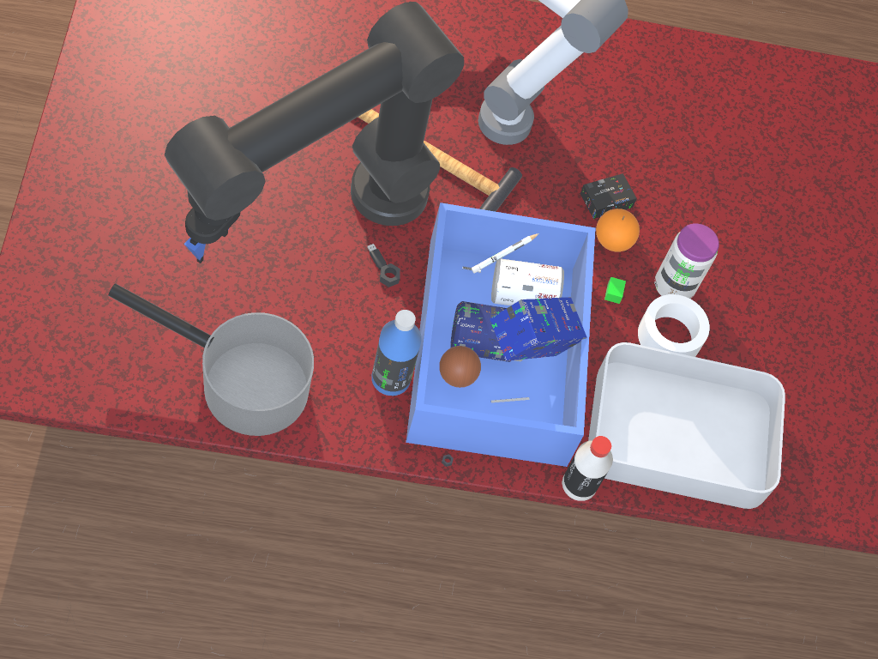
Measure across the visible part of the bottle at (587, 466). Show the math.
True size ≈ 5.4 cm
Edges: (573, 459), (605, 476)
Apparent size = √((605 - 573)² + (476 - 459)²) = 36 px
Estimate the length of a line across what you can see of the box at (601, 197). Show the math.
True size ≈ 8.8 cm
Edges: (584, 202), (631, 189)
Apparent size = √((631 - 584)² + (202 - 189)²) = 49 px
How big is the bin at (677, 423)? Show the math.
True size ≈ 31.2 cm
Edges: (593, 405), (781, 446)
Apparent size = √((781 - 593)² + (446 - 405)²) = 192 px
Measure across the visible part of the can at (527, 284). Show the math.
True size ≈ 11.2 cm
Edges: (493, 280), (562, 289)
Apparent size = √((562 - 493)² + (289 - 280)²) = 70 px
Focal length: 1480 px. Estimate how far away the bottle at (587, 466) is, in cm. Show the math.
Depth = focal length × true size / apparent size = 1480 × 5.4 / 36 = 222.0 cm
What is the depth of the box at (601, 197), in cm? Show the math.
Depth = focal length × true size / apparent size = 1480 × 8.8 / 49 = 265.8 cm
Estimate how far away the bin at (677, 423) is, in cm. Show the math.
Depth = focal length × true size / apparent size = 1480 × 31.2 / 192 = 240.5 cm
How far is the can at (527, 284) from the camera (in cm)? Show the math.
Depth = focal length × true size / apparent size = 1480 × 11.2 / 70 = 236.8 cm
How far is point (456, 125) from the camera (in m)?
2.656
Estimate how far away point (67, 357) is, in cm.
233.3
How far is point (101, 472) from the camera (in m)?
2.886
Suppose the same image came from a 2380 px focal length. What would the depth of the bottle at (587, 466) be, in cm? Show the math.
Depth = focal length × true size / apparent size = 2380 × 5.4 / 36 = 357.0 cm
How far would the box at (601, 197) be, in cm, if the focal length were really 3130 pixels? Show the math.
Depth = focal length × true size / apparent size = 3130 × 8.8 / 49 = 562.1 cm
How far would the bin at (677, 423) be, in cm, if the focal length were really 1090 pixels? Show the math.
Depth = focal length × true size / apparent size = 1090 × 31.2 / 192 = 177.1 cm
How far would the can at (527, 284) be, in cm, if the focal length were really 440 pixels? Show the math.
Depth = focal length × true size / apparent size = 440 × 11.2 / 70 = 70.4 cm
